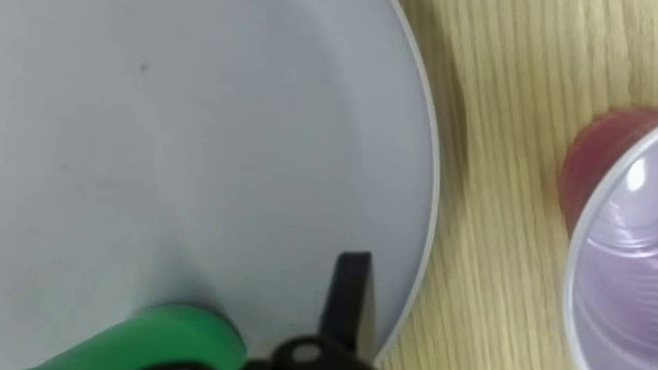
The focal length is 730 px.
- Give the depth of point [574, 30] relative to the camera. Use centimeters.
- Point [574, 30] lies at roughly 25.7 centimeters from the camera.
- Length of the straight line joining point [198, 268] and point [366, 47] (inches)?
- A string stretched from point [198, 268] to point [366, 47] would measure 4.3 inches.
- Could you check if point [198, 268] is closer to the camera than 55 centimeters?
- Yes
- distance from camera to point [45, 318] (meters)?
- The z-distance from the camera to point [45, 318] is 0.310 meters.
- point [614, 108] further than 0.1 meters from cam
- Yes
